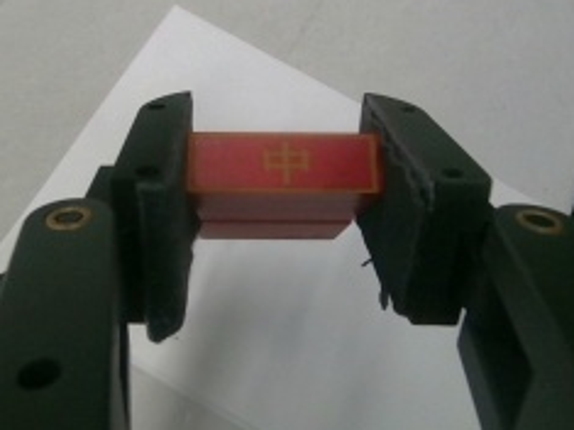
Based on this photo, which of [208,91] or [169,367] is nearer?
[169,367]

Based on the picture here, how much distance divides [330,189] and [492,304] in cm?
3.0

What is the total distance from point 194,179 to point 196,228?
0.69 inches

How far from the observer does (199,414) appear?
14.5 cm

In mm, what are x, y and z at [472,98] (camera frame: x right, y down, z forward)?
(64, -41, 189)

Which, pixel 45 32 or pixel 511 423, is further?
pixel 45 32

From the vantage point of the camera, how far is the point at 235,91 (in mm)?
172

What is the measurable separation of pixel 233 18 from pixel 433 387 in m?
0.134

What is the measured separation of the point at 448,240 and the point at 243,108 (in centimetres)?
10.2

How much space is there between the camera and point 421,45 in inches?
7.52

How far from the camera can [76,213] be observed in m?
0.076

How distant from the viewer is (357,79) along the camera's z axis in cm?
18.2

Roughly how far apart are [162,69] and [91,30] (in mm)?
28

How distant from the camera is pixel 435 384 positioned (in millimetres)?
160

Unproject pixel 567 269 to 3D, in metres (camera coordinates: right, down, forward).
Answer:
(0.036, 0.007, 0.071)

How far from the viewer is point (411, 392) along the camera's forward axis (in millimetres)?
158

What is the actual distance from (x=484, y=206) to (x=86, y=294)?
5.9 cm

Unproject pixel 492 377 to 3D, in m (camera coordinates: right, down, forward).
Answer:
(0.029, 0.023, 0.079)

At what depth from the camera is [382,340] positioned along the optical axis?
160mm

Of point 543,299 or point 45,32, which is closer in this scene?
point 543,299

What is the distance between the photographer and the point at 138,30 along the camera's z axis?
17.1 cm

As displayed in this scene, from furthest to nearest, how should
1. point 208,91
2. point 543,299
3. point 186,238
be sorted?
point 208,91 → point 186,238 → point 543,299

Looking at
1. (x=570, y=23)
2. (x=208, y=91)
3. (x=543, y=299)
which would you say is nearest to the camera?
(x=543, y=299)
